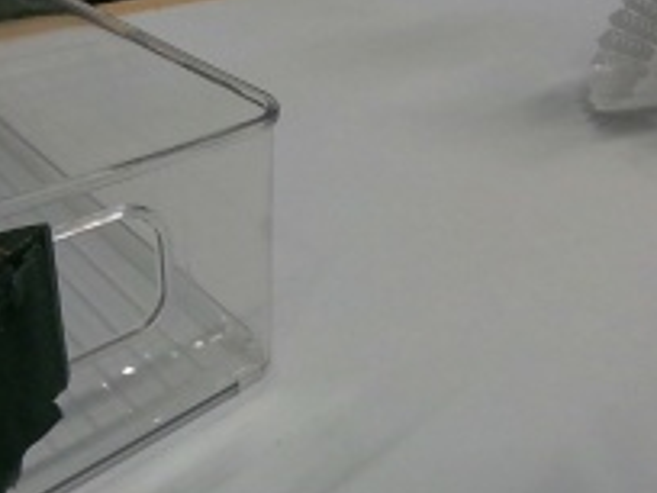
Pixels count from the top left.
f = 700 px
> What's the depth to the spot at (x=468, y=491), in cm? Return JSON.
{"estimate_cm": 16.8}
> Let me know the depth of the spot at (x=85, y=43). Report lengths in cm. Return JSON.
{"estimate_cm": 21.5}
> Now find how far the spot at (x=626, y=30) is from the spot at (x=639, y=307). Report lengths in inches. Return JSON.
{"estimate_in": 6.9}
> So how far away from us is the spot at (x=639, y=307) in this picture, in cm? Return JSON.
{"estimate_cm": 22.9}
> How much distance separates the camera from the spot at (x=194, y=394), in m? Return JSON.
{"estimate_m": 0.179}
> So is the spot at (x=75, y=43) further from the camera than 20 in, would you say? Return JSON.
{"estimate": false}
